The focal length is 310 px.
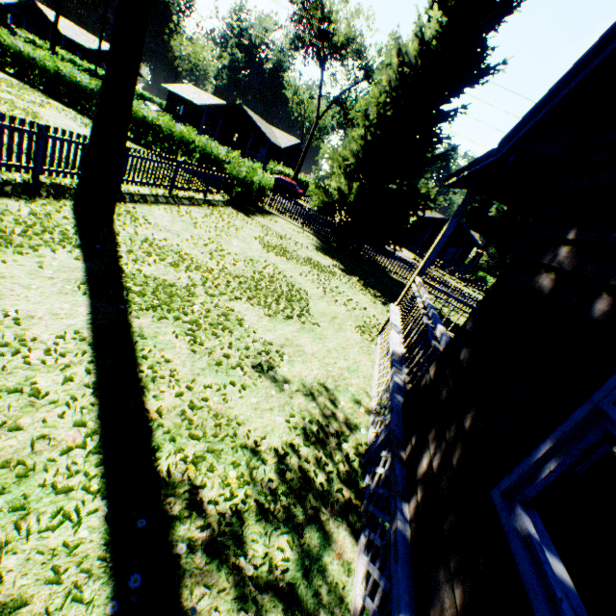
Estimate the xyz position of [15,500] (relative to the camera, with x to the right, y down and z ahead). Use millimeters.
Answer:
(-2286, 1503, 2410)

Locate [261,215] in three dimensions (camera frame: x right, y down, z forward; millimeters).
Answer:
(-2622, -5216, 17297)

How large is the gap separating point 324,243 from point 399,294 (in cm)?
556

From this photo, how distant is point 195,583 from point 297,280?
8.37 meters

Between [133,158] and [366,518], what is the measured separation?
11459 mm

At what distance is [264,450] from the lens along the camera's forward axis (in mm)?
3795

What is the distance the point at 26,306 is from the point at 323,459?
448cm

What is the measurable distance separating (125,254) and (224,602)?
20.4 feet

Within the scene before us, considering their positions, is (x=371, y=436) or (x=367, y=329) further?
(x=367, y=329)

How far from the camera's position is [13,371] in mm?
3287

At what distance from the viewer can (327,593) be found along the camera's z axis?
282cm

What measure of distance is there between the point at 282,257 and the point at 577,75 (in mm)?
9628

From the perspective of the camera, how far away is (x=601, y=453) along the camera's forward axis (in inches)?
137

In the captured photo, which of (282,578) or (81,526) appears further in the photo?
(282,578)

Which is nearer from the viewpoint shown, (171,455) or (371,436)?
(171,455)

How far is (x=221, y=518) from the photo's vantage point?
2883 millimetres

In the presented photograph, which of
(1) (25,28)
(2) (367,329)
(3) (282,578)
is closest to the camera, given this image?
(3) (282,578)

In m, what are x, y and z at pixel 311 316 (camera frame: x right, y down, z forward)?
(0.09, 0.21, 8.00)

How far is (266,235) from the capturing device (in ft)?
44.3

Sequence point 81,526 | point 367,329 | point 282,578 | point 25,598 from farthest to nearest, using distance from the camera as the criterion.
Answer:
point 367,329
point 282,578
point 81,526
point 25,598

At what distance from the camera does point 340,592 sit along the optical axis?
2.87m

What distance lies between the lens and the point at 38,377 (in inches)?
132

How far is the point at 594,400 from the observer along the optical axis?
1.57m
